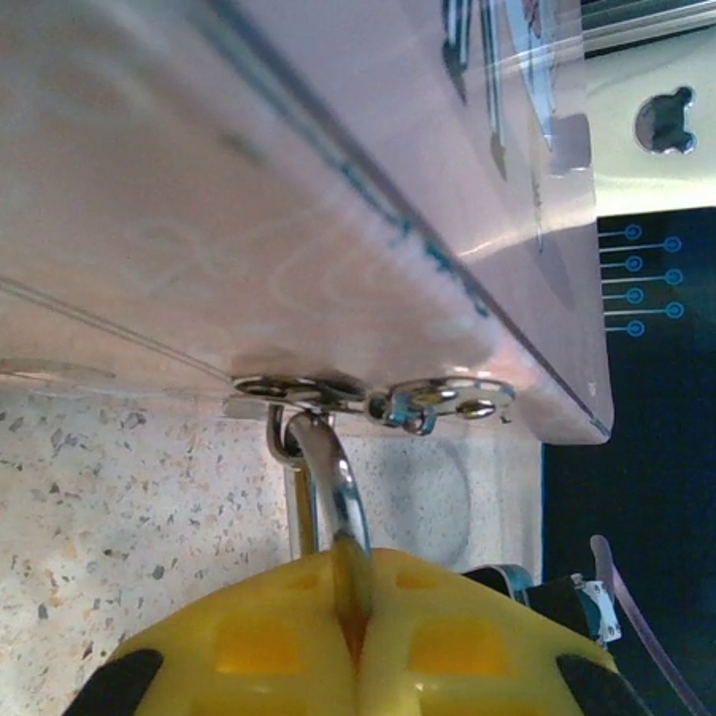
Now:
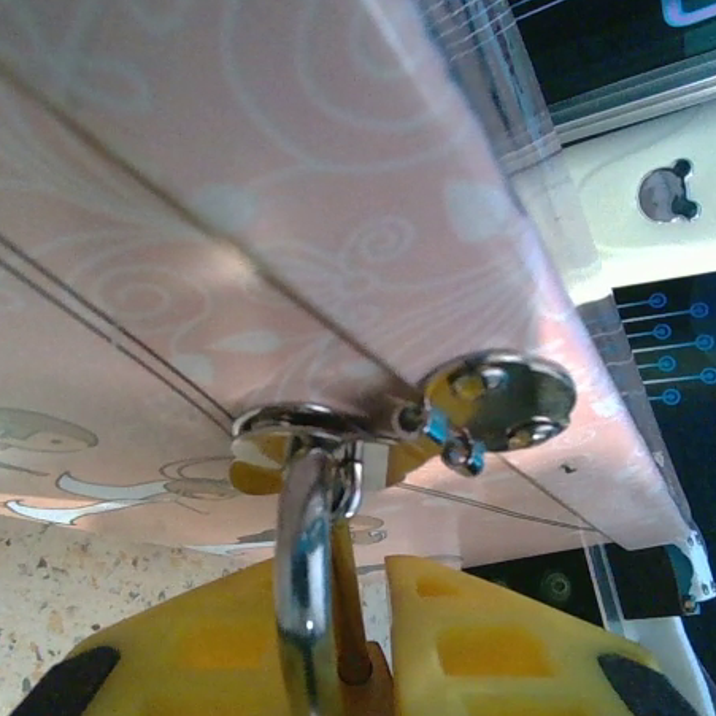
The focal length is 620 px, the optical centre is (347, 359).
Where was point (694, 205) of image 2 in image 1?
[690, 137]
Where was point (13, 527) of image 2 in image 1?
[25, 452]
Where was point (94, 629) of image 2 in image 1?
[106, 554]
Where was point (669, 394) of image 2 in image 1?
[633, 326]
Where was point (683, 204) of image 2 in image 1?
[679, 135]
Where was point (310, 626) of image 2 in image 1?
moved
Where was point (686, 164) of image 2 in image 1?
[688, 92]
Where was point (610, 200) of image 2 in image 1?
[609, 123]
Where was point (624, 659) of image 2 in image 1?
on the gripper
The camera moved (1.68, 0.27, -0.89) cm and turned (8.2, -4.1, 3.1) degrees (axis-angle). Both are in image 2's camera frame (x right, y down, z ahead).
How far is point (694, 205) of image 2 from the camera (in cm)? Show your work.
In image 1: (690, 137)
Lens distortion: small
Without the rotation = (690, 137) rotated by (-8.2, 4.1, -3.1) degrees = (724, 207)
Shift in x = 724 - 694 = 30 px
Pixels from centre = 724 - 347 = 377 px
Depth = (focal length × move right - pixels from centre × move ahead) / shift = (620 × 1.68 - 377 × (-0.89)) / 30 = (1041.6 - (-335.53)) / 30 = 1377.13 / 30 = 45.9 cm
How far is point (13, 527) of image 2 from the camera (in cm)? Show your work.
In image 1: (25, 452)
Lens distortion: small
Without the rotation = (25, 452) rotated by (-8.2, 4.1, -3.1) degrees = (78, 557)
Shift in x = 78 - 13 = 65 px
Pixels from centre = 78 - 347 = -269 px
Depth = (focal length × move right - pixels from centre × move ahead) / shift = (620 × 1.68 - (-269) × (-0.89)) / 65 = (1041.6 - 239.41) / 65 = 802.19 / 65 = 12.3 cm
